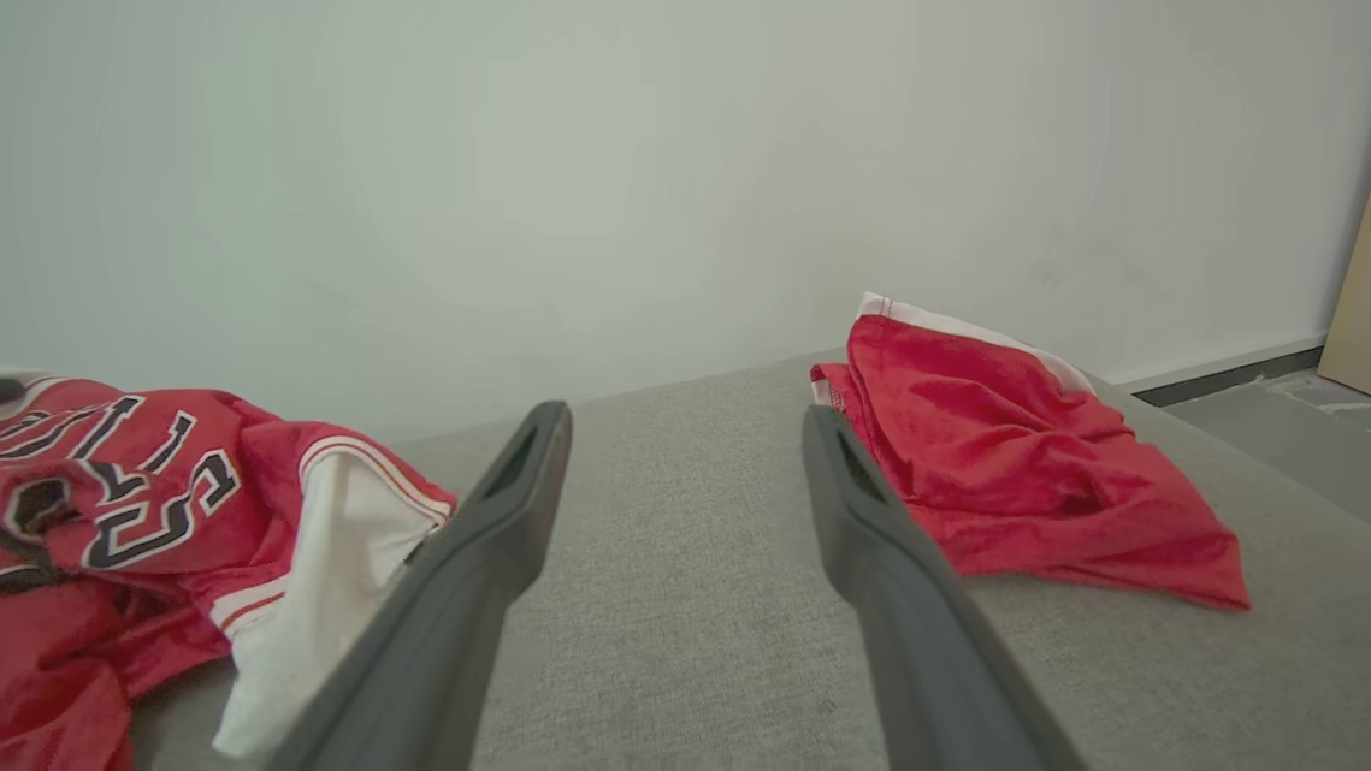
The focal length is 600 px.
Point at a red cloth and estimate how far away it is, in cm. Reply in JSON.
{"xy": [1009, 470], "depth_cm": 24.6}
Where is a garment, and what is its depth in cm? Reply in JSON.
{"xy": [131, 506], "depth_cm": 23.7}
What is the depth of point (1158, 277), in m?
0.798
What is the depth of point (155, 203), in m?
0.601
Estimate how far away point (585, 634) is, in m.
0.247
